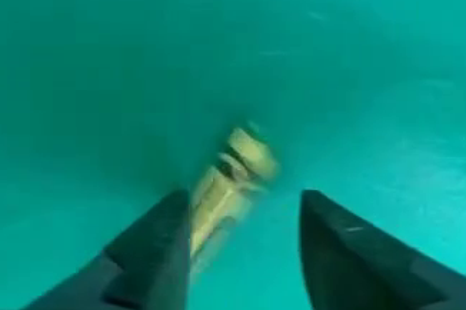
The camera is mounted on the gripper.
Q1. Quick sanity check: is the yellow-green crayon at pixel (230, 176) closer than 1.1 inches to the end effector tips?
A1. yep

